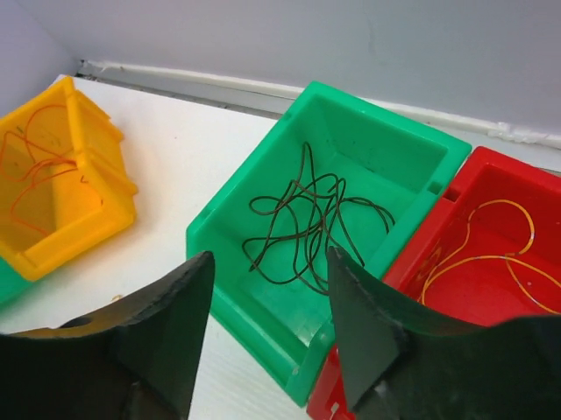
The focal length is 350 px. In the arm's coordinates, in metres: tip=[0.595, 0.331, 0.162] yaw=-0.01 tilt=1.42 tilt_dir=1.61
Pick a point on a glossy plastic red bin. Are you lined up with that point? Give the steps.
Glossy plastic red bin: pixel (328, 402)
Going straight down, the gripper lands at: (328, 320)
Gap right in the picture ≈ 0.004 m
Gap up in the picture ≈ -0.053 m
Picture right, in the arm's axes = (cos(yaw), sin(yaw)) = (cos(-0.01), sin(-0.01)) = (1.000, -0.010)
Picture up, in the arm's axes = (-sin(yaw), cos(yaw)) = (0.010, 1.000)
Move = gap right · picture right + gap up · picture up = 0.004 · (1.000, -0.010) + (-0.053) · (0.010, 1.000) = (0.003, -0.053) m
Target = tip + move = (0.595, 0.331) + (0.003, -0.053) = (0.598, 0.278) m
Distance to move = √(0.003² + (-0.053)²) = 0.053 m
Lined up (within 0.02 m)? 0.053 ≥ 0.02, so no
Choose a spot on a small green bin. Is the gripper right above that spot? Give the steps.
Small green bin: pixel (398, 162)
Going straight down, the gripper lands at: (328, 320)
Gap right in the picture ≈ 0.066 m
Gap up in the picture ≈ 0.094 m
Picture right, in the arm's axes = (cos(yaw), sin(yaw)) = (cos(-0.01), sin(-0.01)) = (1.000, -0.010)
Picture up, in the arm's axes = (-sin(yaw), cos(yaw)) = (0.010, 1.000)
Move = gap right · picture right + gap up · picture up = 0.066 · (1.000, -0.010) + 0.094 · (0.010, 1.000) = (0.067, 0.093) m
Target = tip + move = (0.595, 0.331) + (0.067, 0.093) = (0.662, 0.424) m
Distance to move = √(0.067² + 0.093²) = 0.115 m
Lined up (within 0.02 m)? 0.115 ≥ 0.02, so no
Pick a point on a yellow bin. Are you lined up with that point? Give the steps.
Yellow bin: pixel (67, 192)
Going straight down, the gripper lands at: (328, 320)
Gap right in the picture ≈ -0.298 m
Gap up in the picture ≈ 0.172 m
Picture right, in the arm's axes = (cos(yaw), sin(yaw)) = (cos(-0.01), sin(-0.01)) = (1.000, -0.010)
Picture up, in the arm's axes = (-sin(yaw), cos(yaw)) = (0.010, 1.000)
Move = gap right · picture right + gap up · picture up = -0.298 · (1.000, -0.010) + 0.172 · (0.010, 1.000) = (-0.296, 0.175) m
Target = tip + move = (0.595, 0.331) + (-0.296, 0.175) = (0.299, 0.506) m
Distance to move = √((-0.296)² + 0.175²) = 0.344 m
Lined up (within 0.02 m)? 0.344 ≥ 0.02, so no
